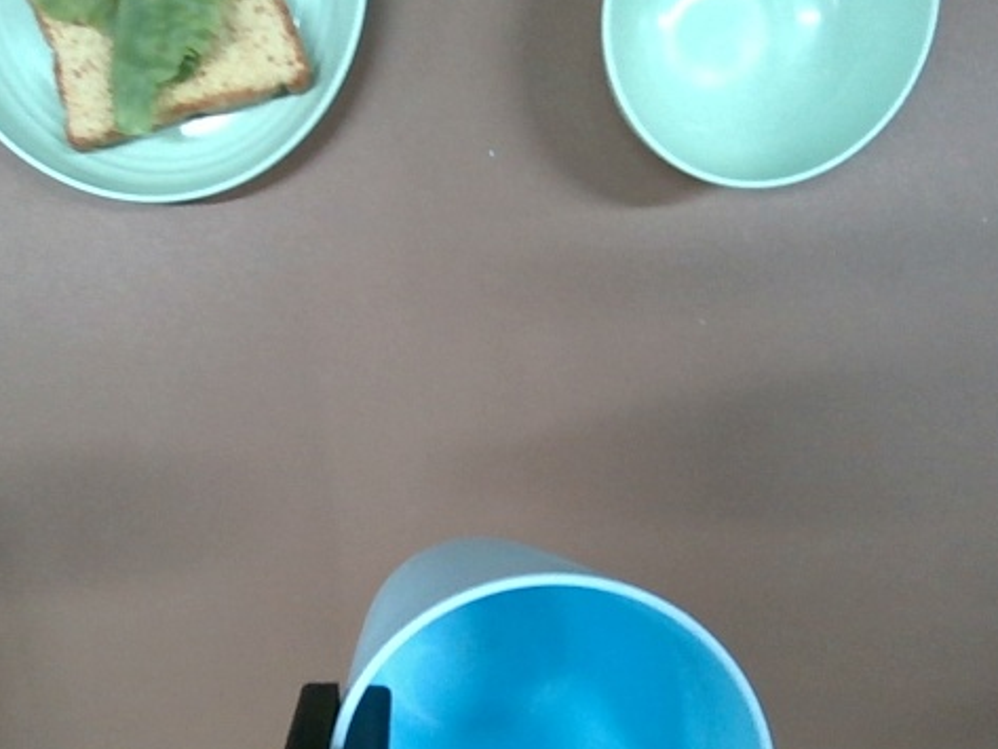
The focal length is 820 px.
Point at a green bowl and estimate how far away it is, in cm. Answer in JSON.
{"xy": [760, 53], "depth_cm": 37.4}
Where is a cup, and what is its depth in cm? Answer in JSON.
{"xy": [545, 680], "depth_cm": 21.5}
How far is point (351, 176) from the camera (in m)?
0.40
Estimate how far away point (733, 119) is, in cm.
37.7
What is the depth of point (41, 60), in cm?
38.2
